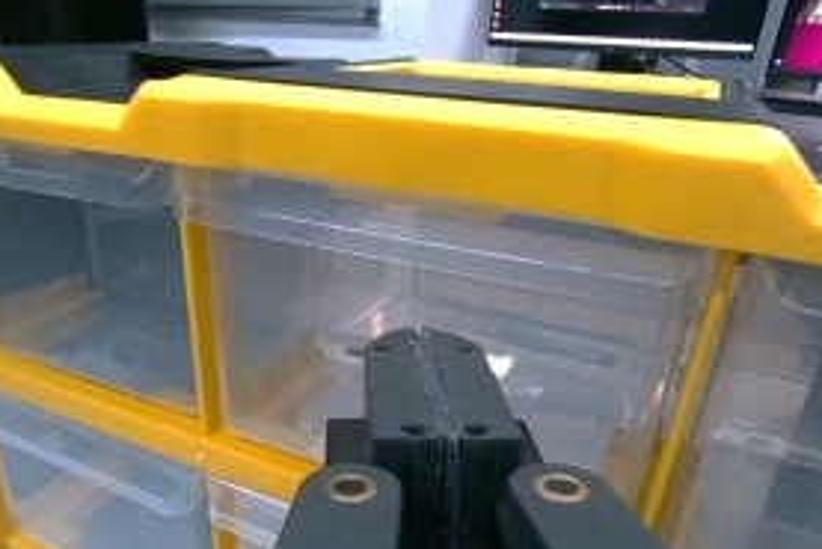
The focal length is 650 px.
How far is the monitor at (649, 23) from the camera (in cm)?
136.5
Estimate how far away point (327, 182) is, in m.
0.13
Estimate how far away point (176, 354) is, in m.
0.19
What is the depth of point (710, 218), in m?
0.10
